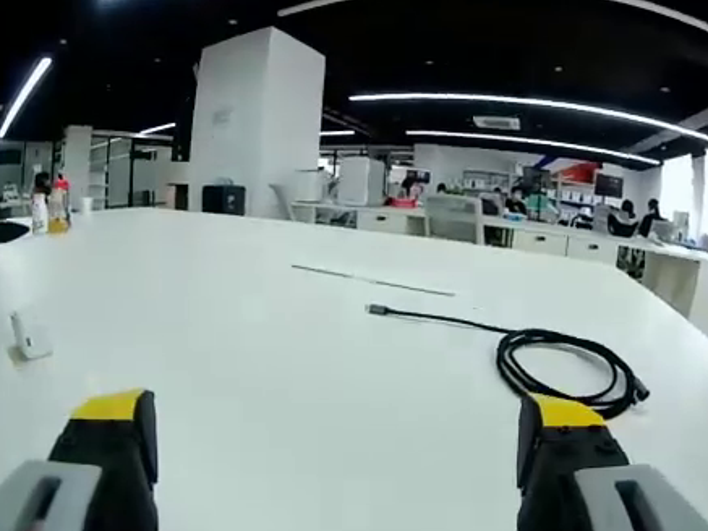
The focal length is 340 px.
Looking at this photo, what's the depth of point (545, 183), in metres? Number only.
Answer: 5.05
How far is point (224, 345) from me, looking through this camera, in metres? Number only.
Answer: 0.30
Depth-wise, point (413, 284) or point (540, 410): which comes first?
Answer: point (540, 410)
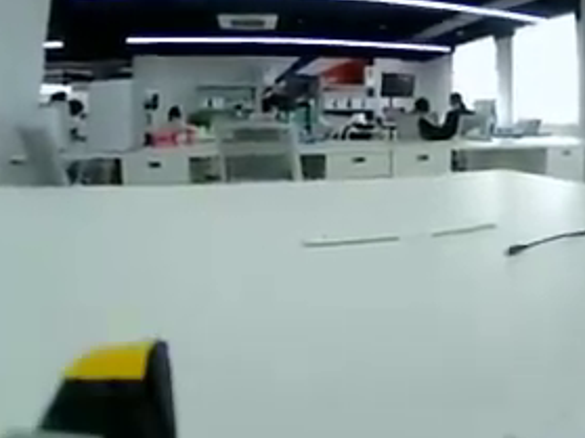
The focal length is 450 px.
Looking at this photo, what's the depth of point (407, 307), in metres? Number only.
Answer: 0.38
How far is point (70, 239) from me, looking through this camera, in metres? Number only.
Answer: 0.62
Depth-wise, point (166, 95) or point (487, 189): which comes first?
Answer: point (487, 189)
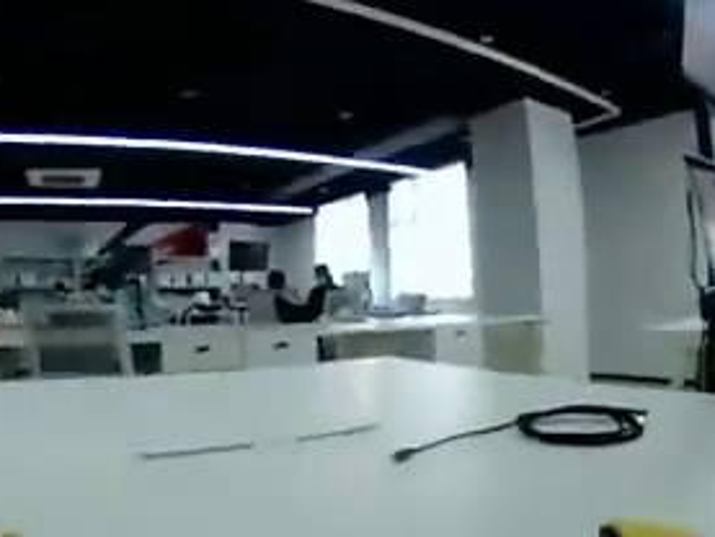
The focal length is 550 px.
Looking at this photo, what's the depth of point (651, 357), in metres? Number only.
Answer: 4.74
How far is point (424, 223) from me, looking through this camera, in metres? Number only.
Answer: 6.20
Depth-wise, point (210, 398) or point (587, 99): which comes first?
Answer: point (210, 398)
